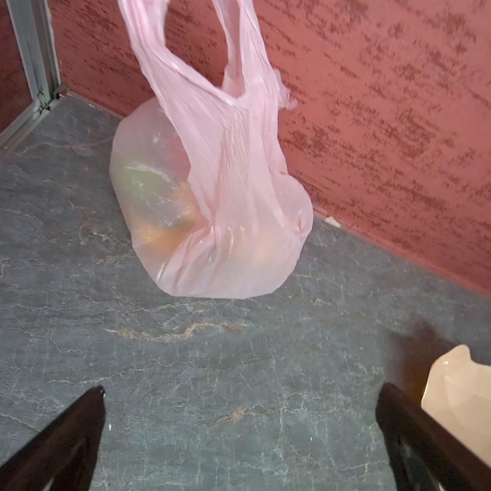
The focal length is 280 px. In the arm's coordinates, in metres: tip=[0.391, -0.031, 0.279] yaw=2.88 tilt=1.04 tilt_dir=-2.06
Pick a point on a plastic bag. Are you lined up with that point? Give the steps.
Plastic bag: at (225, 221)
Where the gripper would land if lowered straight down: (149, 415)
Error right in the image ~ 0.035 m
Error up in the image ~ 0.162 m
Image right, in the arm's axes = (cos(yaw), sin(yaw)) = (cos(2.88), sin(2.88)) = (-0.966, 0.259)
Image up, in the arm's axes = (-sin(yaw), cos(yaw)) = (-0.259, -0.966)
Move = error right * image right + error up * image up = 0.035 * (-0.966, 0.259) + 0.162 * (-0.259, -0.966) = (-0.076, -0.147) m
Target = tip + move = (0.391, -0.031) + (-0.076, -0.147) = (0.315, -0.178) m
Length of the move = sqrt((-0.076)**2 + (-0.147)**2) = 0.165 m
Lined up (within 0.02 m)? 0.165 >= 0.02, so no
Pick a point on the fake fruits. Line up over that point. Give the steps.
Fake fruits: at (149, 191)
Where the gripper would land if lowered straight down: (149, 415)
Error right in the image ~ -0.044 m
Error up in the image ~ 0.224 m
Image right, in the arm's axes = (cos(yaw), sin(yaw)) = (cos(2.88), sin(2.88)) = (-0.966, 0.259)
Image up, in the arm's axes = (-sin(yaw), cos(yaw)) = (-0.259, -0.966)
Move = error right * image right + error up * image up = -0.044 * (-0.966, 0.259) + 0.224 * (-0.259, -0.966) = (-0.016, -0.228) m
Target = tip + move = (0.391, -0.031) + (-0.016, -0.228) = (0.375, -0.259) m
Length of the move = sqrt((-0.016)**2 + (-0.228)**2) = 0.229 m
Lined up before the move (within 0.02 m)? 0.229 >= 0.02, so no
